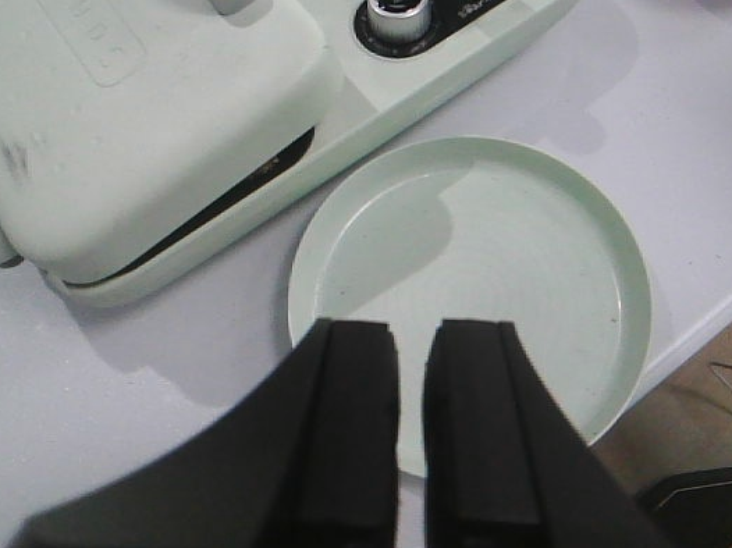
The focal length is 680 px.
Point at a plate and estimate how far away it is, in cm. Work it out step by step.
Position in the image: (471, 228)
Endpoints: (292, 334), (643, 265)
Size in pixels = sqrt((643 - 292)^2 + (334 - 265)^2) = 358 px
True size: about 18.4 cm
Distance from the camera = focal length * true size / size in pixels = 680 * 18.4 / 358 = 34.9 cm
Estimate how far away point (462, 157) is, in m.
0.393
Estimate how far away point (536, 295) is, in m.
0.363
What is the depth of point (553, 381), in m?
0.342
